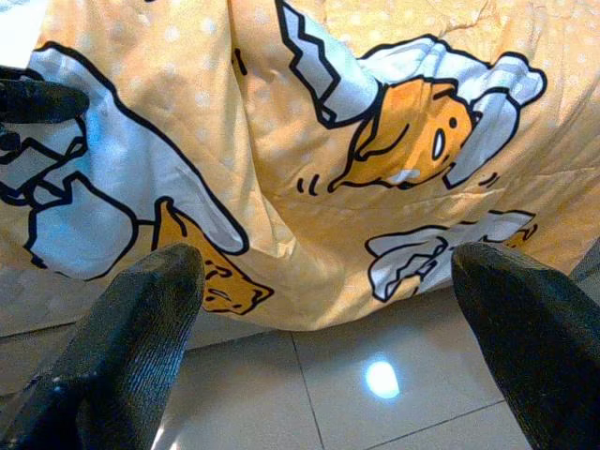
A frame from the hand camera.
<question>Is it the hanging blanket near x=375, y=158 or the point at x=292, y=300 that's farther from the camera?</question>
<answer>The point at x=292, y=300</answer>
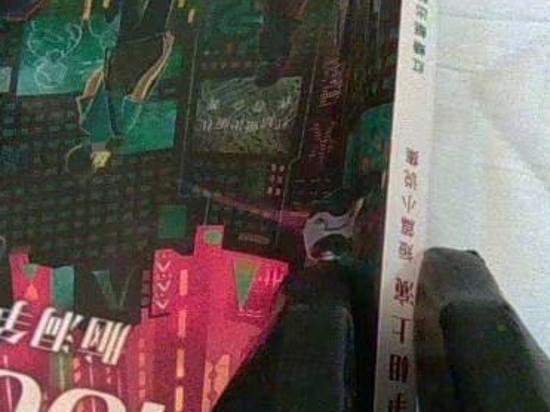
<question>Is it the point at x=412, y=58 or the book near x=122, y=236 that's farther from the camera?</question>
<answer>The book near x=122, y=236</answer>
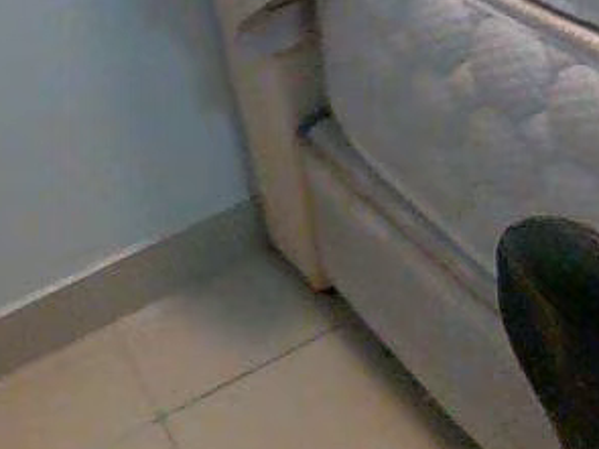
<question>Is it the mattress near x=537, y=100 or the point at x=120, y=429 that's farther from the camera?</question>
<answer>The point at x=120, y=429</answer>
